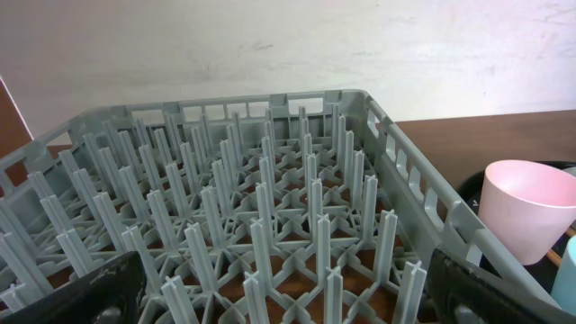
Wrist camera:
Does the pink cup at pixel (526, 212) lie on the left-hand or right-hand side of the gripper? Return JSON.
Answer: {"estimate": "right"}
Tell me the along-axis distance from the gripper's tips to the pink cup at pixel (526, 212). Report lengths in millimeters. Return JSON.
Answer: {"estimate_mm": 132}
